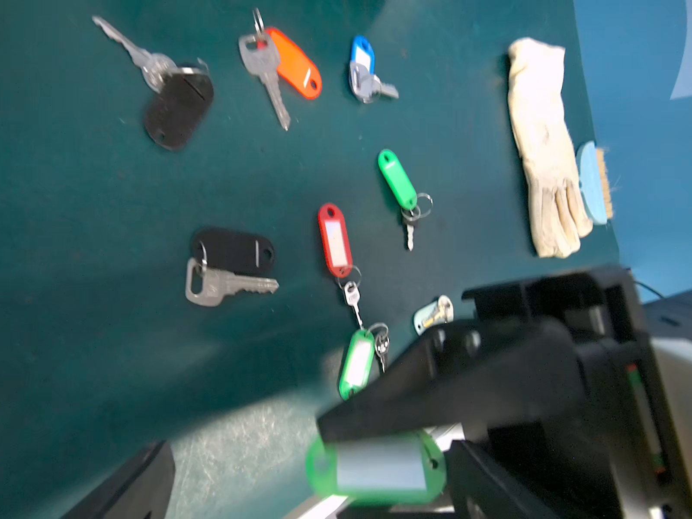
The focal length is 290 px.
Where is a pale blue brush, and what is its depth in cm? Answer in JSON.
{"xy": [593, 184], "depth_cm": 44.0}
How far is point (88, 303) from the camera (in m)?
0.13
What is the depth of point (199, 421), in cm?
15.1
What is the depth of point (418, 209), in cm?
23.9
